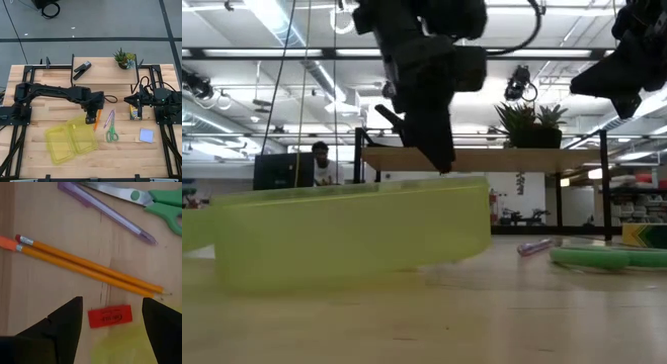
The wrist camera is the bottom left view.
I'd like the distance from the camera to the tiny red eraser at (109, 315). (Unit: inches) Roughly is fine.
8 in
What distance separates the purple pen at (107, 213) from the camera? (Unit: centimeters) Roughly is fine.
20 cm
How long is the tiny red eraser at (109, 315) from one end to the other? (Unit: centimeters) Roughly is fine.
5 cm
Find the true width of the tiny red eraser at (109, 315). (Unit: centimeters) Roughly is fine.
2 cm
